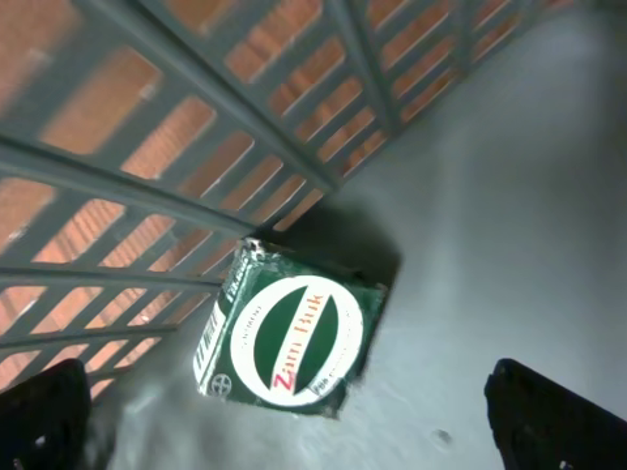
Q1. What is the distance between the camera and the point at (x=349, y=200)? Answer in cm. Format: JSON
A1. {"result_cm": 21.4}

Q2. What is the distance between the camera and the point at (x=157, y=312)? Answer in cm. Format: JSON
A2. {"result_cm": 18.2}

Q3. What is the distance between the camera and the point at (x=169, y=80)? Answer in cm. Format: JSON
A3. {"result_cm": 9.1}

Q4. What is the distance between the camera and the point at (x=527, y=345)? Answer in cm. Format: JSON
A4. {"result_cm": 19.1}

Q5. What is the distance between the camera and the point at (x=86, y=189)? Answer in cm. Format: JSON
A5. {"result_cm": 10.0}

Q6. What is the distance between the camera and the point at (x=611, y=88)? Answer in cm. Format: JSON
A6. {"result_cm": 19.5}

